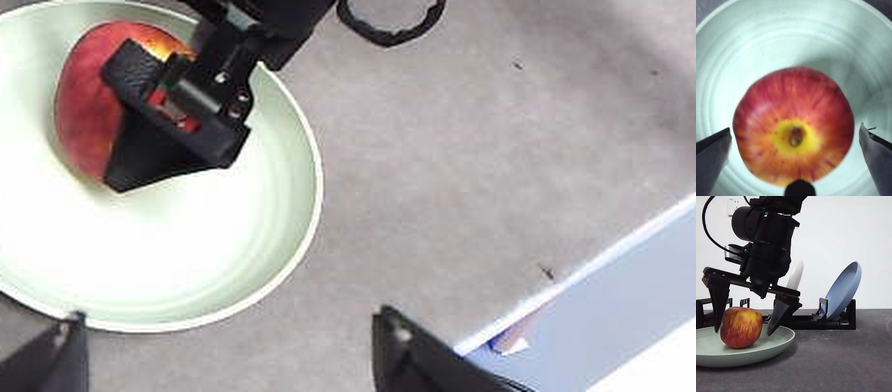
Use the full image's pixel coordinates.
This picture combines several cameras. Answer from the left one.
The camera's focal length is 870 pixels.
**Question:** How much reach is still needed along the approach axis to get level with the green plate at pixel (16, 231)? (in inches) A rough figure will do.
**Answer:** 10 in

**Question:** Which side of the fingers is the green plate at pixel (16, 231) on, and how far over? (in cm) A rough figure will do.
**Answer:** left by 10 cm

